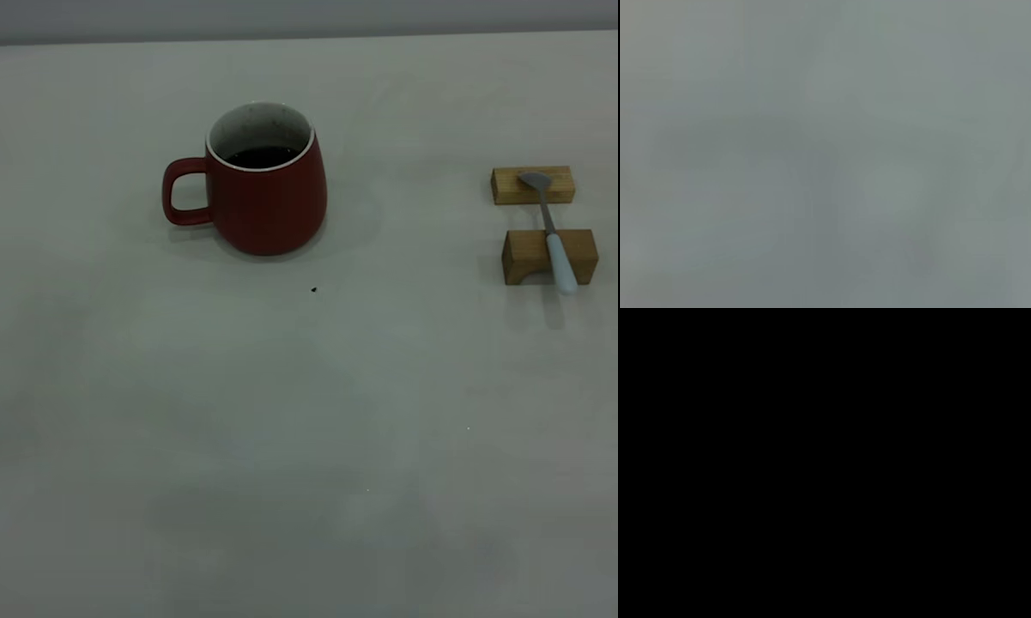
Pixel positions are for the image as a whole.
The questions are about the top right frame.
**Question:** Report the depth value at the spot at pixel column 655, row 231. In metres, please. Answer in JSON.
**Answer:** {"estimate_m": 0.491}

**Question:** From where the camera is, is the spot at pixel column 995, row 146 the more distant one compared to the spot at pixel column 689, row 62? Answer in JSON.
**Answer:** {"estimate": false}

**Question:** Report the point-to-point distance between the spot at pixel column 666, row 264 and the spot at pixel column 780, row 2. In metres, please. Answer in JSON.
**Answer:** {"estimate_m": 0.143}

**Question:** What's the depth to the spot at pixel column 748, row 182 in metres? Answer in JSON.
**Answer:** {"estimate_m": 0.475}

